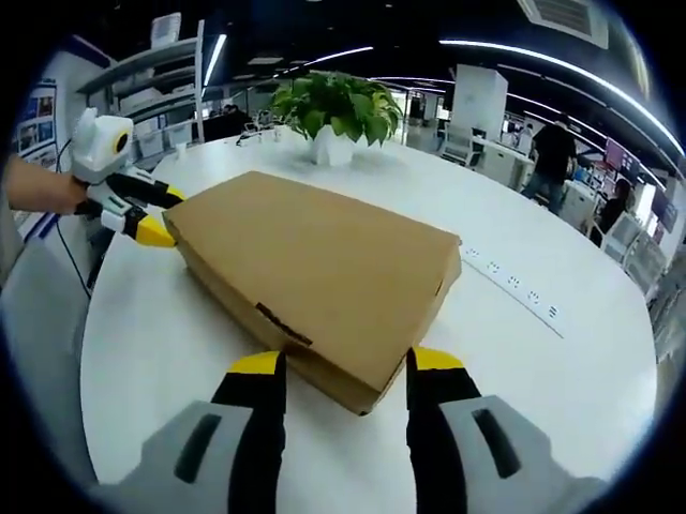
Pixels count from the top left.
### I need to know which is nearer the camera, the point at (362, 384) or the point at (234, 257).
point at (362, 384)

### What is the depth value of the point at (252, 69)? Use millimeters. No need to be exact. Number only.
4531

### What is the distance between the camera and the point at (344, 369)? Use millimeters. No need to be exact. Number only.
89

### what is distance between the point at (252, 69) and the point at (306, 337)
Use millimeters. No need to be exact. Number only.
7458

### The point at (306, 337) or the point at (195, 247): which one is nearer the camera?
point at (306, 337)

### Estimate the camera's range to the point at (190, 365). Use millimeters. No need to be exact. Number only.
160

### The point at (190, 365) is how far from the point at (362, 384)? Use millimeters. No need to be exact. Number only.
179

